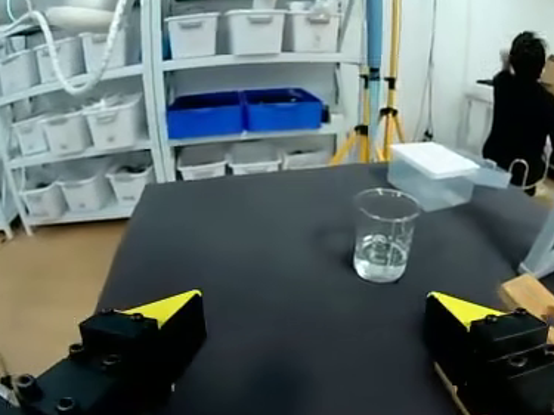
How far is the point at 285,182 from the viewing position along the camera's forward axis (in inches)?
21.10

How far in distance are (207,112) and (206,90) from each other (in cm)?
59.7

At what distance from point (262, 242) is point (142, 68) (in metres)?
1.468

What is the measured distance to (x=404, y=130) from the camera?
93.24 inches

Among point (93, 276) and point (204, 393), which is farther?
point (93, 276)

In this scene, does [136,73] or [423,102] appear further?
[423,102]

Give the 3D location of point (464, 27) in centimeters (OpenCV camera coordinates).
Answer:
(159.1, -156.4, 201.0)

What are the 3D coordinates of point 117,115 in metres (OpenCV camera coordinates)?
(-0.841, -0.453, 1.419)

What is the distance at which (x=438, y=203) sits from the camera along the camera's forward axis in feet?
1.390

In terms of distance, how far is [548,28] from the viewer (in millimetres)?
2038

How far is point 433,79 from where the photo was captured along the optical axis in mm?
2197

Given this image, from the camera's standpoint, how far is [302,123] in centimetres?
165.2

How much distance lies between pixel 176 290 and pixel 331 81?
2120 millimetres

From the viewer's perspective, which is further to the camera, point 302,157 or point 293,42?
point 302,157

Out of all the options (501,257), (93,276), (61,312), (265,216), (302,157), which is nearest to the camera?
(501,257)

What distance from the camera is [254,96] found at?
6.614 ft

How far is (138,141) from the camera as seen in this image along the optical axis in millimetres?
1571

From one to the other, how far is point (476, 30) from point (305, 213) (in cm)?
281.2

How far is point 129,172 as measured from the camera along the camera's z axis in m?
1.783

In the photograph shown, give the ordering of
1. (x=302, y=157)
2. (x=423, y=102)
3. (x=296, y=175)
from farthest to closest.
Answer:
(x=423, y=102) > (x=302, y=157) > (x=296, y=175)

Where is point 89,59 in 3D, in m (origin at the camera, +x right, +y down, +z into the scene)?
(-1.064, -0.773, 1.349)

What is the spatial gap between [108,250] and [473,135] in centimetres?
312.1

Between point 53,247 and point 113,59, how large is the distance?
3.975 ft
